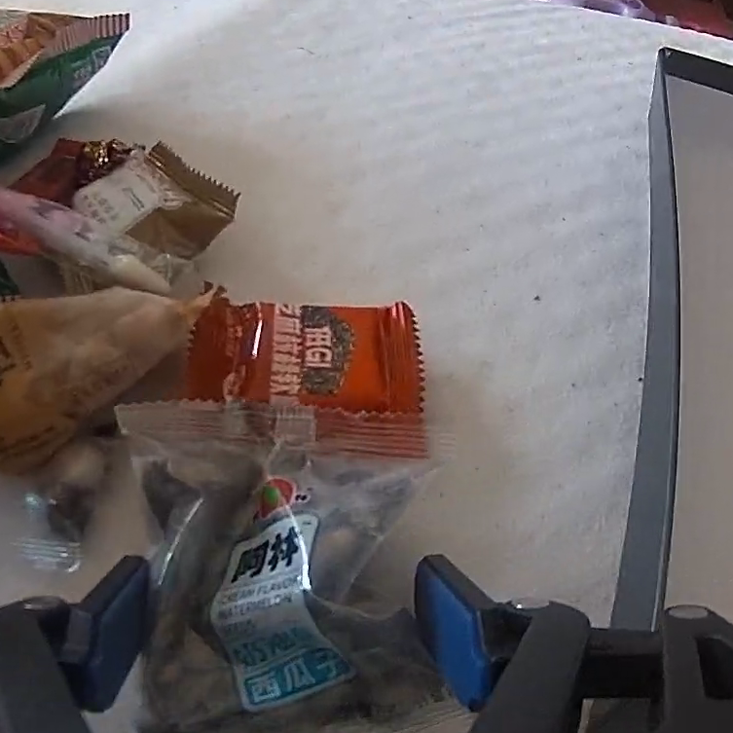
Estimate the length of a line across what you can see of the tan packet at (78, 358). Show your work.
Actual size ≈ 3.8 cm
Endpoints: (71, 296), (87, 437)
Size in the image = sqrt((87 - 71)^2 + (437 - 296)^2) = 142 px
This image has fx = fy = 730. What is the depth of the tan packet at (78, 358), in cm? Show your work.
Depth = focal length * actual size / size in the image = 730 * 3.8 / 142 = 19.5 cm
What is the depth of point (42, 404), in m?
0.176
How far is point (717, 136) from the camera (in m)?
0.281
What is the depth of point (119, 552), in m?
0.180
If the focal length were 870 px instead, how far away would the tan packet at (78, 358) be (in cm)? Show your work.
Depth = focal length * actual size / size in the image = 870 * 3.8 / 142 = 23.3 cm
